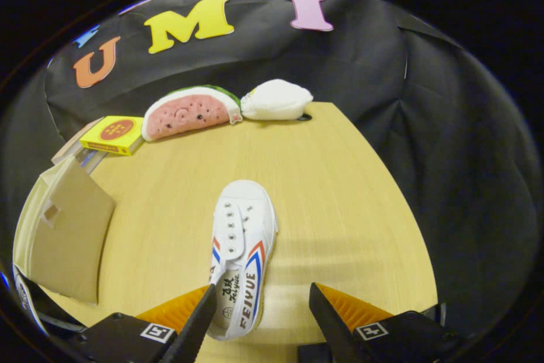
Vertical direction of the white plush dumpling from the white canvas shoe in the frame: up
the depth move for the white canvas shoe to reach the white plush dumpling, relative to the camera, is farther
